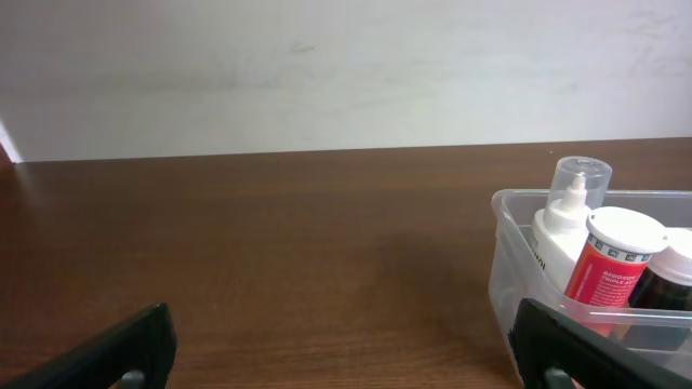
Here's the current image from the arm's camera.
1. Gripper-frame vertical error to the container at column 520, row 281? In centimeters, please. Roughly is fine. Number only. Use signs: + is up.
-9
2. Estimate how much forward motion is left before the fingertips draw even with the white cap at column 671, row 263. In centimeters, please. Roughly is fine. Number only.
9
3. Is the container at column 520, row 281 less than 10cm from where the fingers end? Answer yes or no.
no
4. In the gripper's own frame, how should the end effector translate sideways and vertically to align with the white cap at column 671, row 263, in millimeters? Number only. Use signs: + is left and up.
[-188, -51]
